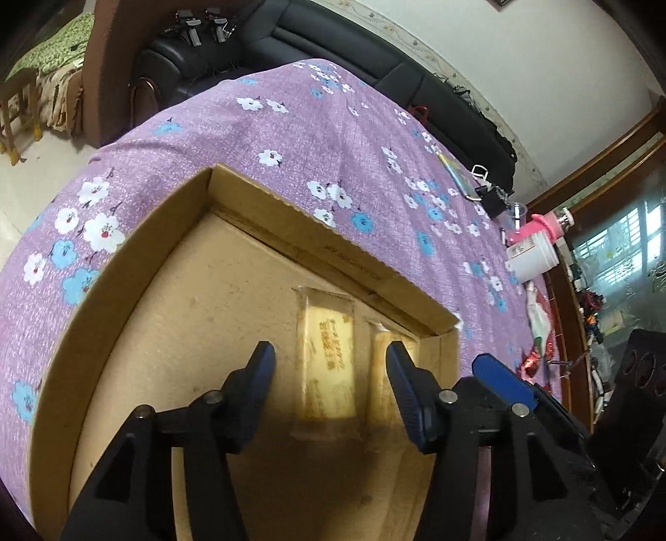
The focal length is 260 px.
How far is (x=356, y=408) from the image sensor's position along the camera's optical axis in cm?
13.7

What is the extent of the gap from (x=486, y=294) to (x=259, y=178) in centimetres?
31.0

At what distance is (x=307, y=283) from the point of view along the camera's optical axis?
0.533 ft

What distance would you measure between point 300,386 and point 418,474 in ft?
0.343

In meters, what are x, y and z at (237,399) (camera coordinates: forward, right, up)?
(0.074, -0.031, -0.040)

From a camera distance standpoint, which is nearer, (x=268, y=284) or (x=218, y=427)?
(x=218, y=427)

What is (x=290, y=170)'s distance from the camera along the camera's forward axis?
19.7 centimetres

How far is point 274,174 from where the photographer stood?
0.614 ft

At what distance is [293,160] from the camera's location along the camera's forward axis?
0.665 ft

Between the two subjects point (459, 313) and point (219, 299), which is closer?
point (219, 299)

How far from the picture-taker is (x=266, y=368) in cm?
10.2

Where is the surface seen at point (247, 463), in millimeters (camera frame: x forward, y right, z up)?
(98, -41, -91)

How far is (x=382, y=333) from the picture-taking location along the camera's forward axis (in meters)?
0.169

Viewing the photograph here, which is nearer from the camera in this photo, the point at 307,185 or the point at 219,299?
the point at 219,299

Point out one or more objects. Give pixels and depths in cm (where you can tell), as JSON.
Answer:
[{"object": "purple flowered tablecloth", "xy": [333, 125], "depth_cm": 26.6}, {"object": "pink bottle", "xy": [550, 217]}, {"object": "white cup", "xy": [535, 254], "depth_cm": 38.5}, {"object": "shallow cardboard box", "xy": [137, 266], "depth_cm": 9.3}]

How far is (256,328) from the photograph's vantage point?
0.436ft

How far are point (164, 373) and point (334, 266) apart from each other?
0.115 metres

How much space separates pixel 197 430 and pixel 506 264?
533 mm
